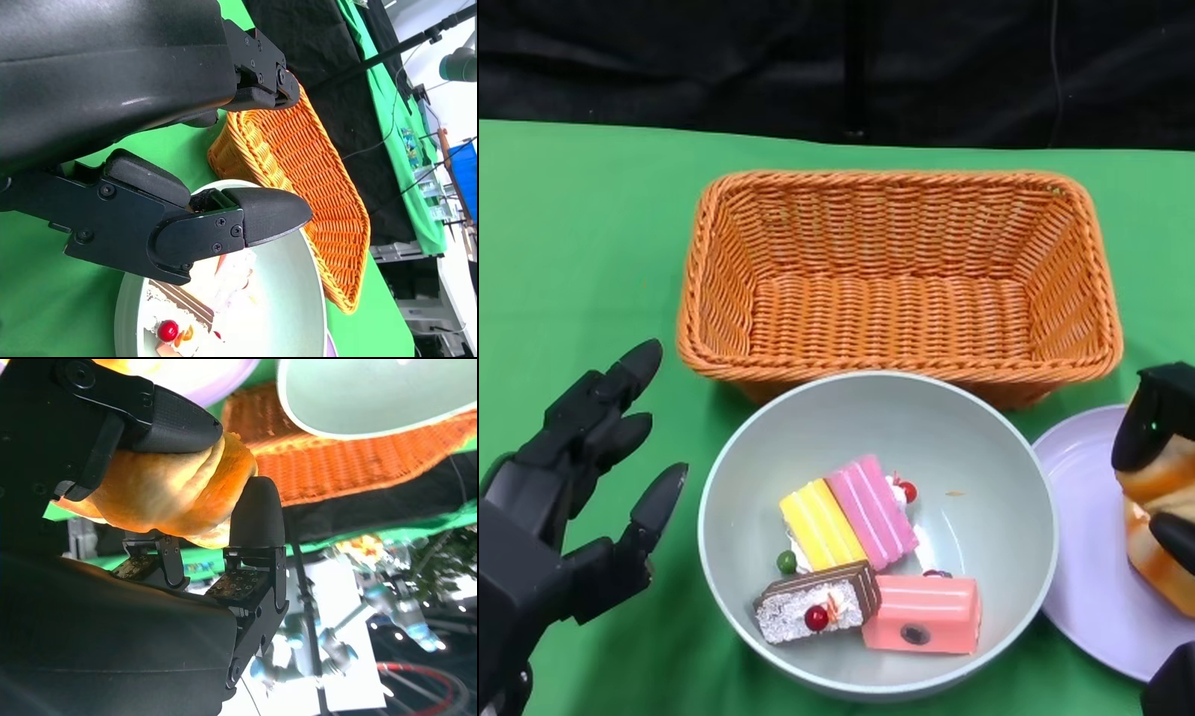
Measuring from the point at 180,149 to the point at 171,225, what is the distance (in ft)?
0.876

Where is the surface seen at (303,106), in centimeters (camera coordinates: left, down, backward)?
(-8.6, -10.5, -42.3)

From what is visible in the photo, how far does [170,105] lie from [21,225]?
210 millimetres

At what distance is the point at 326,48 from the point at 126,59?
0.849 m

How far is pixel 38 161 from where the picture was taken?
50mm

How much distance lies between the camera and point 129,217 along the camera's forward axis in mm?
73

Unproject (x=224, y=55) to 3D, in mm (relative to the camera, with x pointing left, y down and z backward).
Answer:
(5, -31, -73)

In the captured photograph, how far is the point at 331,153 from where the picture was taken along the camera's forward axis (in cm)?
44.2

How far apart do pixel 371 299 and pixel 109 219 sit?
63.8 centimetres

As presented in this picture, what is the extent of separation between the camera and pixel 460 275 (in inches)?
48.77

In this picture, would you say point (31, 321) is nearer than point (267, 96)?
No

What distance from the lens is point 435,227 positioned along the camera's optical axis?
0.925 meters

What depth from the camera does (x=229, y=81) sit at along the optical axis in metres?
0.075

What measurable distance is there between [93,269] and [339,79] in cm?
76.8

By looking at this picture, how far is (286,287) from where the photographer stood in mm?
318

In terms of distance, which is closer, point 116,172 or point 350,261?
point 116,172

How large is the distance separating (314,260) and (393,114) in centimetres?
72.4

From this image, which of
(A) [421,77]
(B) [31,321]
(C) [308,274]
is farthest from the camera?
(A) [421,77]

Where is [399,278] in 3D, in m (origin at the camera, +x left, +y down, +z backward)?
(-0.746, 0.476, -1.391)

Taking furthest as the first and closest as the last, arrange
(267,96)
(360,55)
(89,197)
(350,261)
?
(360,55)
(350,261)
(267,96)
(89,197)

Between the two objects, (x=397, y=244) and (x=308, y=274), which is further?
(x=397, y=244)

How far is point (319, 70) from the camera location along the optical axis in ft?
2.712

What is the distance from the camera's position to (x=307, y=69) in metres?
0.838
